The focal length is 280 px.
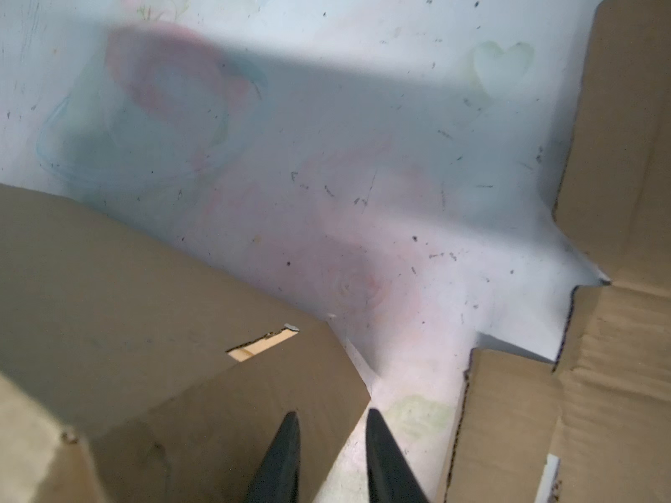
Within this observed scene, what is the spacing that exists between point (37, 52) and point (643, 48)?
0.509m

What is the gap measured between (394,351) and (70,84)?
392mm

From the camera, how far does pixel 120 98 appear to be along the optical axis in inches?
10.57

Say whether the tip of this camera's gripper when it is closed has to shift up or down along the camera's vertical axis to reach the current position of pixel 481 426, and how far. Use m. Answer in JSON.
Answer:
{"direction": "down", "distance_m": 0.051}

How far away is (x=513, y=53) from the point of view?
18.3 centimetres

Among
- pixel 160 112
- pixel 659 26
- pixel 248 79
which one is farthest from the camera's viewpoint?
pixel 160 112

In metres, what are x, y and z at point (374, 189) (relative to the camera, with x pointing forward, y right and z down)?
(0.204, 0.027, -0.041)

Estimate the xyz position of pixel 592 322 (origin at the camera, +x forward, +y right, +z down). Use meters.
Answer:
(0.167, 0.149, 0.039)

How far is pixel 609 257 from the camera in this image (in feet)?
0.543

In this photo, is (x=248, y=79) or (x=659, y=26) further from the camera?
(x=248, y=79)

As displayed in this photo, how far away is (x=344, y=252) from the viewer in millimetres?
209

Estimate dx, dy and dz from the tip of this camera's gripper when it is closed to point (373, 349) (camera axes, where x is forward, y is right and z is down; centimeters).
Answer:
(10.9, 3.0, 1.2)

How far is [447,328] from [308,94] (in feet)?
0.615

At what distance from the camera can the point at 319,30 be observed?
217 mm

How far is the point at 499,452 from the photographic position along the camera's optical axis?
0.178 m

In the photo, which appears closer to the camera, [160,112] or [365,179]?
[365,179]

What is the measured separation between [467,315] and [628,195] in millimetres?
106

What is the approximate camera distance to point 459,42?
0.191 metres

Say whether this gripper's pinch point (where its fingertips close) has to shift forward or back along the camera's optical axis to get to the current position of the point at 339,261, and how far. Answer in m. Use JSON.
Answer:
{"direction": "forward", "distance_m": 0.117}

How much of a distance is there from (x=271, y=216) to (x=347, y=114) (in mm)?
91

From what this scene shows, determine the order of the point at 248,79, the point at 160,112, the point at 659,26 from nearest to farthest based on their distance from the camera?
the point at 659,26, the point at 248,79, the point at 160,112

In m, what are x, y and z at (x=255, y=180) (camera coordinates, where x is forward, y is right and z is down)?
(0.229, -0.065, -0.053)

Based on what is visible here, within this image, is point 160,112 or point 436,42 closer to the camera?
point 436,42

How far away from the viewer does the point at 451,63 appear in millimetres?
192

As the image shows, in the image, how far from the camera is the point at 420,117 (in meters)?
0.197

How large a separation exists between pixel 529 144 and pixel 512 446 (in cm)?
17.6

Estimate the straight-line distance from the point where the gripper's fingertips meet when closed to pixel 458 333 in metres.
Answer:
0.127
